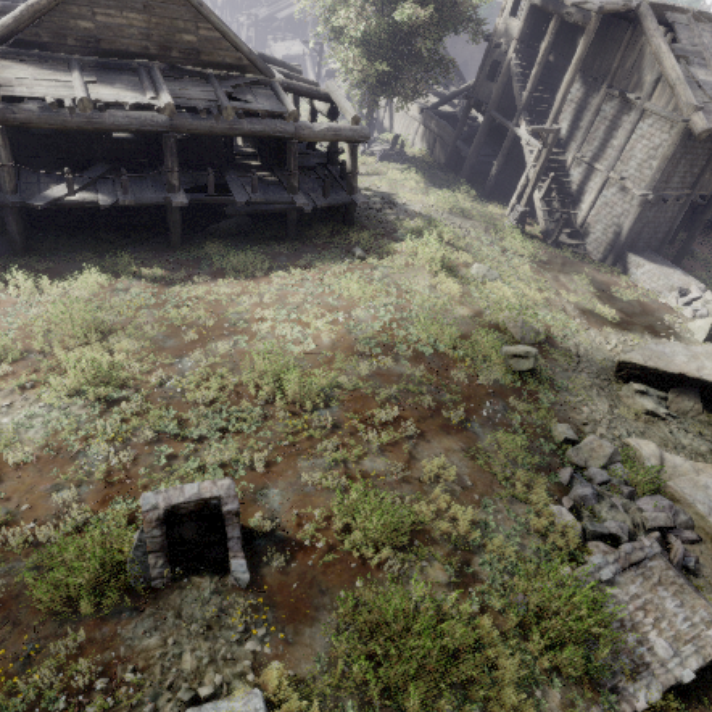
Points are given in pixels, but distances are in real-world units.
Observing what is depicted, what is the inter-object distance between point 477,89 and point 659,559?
27.6 m

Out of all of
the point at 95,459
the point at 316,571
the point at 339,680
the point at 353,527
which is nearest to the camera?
the point at 339,680

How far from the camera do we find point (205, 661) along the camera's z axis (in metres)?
6.26

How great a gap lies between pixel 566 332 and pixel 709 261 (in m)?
17.2

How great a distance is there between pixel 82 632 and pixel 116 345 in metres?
7.53

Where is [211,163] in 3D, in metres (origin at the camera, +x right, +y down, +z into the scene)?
(-5.36, -7.07, 19.66)

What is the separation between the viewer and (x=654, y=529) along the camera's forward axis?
9.98 m

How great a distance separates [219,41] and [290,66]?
6311 millimetres

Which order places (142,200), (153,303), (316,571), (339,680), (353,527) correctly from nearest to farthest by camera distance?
(339,680) → (316,571) → (353,527) → (153,303) → (142,200)

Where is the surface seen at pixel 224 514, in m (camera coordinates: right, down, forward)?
(-1.92, 2.33, 7.36)

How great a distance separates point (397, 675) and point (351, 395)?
5974 mm

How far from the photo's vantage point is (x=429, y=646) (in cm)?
626

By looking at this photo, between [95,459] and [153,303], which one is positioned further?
[153,303]

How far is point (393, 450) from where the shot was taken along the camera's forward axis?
10.1 metres

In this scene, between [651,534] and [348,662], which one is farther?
[651,534]

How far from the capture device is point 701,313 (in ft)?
69.8

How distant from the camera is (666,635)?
7.91 metres

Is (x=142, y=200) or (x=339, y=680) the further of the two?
(x=142, y=200)

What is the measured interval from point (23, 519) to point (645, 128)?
2632 centimetres

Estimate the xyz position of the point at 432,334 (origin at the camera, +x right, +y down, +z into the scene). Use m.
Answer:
(2.09, -0.55, 14.18)

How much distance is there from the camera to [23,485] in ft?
28.7

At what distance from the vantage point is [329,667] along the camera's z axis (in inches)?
253

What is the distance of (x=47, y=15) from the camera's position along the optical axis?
51.3 feet
